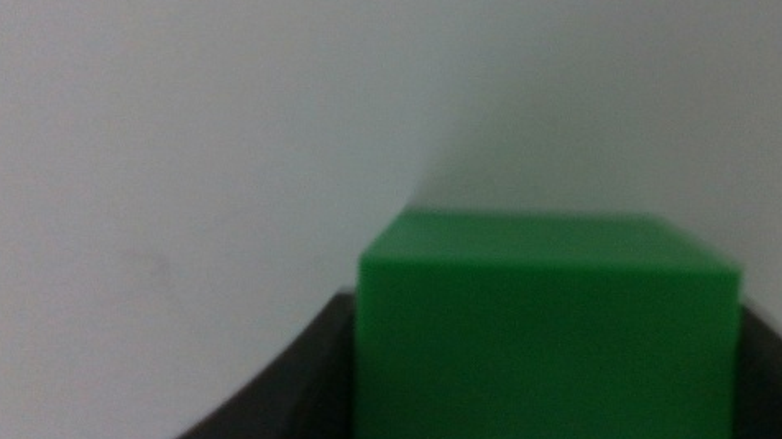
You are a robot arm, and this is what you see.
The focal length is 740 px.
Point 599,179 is 0 cm above the table.
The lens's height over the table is 14 cm.
